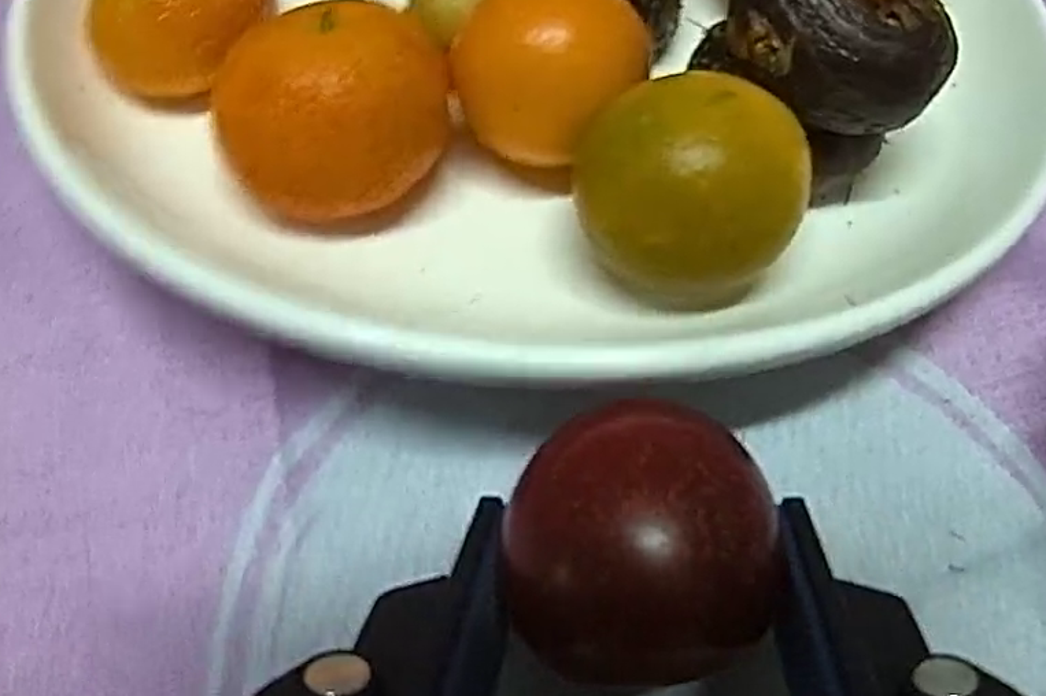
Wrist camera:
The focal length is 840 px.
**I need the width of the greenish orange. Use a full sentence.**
In reality, the greenish orange is 3.9 centimetres wide.

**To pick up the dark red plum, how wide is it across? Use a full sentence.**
The real-world width of the dark red plum is close to 3.5 centimetres.

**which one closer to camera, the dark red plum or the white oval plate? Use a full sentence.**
Comparing the dark red plum with the white oval plate, the nearer to the camera is the dark red plum.

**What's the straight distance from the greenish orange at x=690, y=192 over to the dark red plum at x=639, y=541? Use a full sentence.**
The greenish orange and the dark red plum sit about 5.7 centimetres from each other.

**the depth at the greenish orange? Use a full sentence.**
The greenish orange sits 12.9 centimetres from the camera.

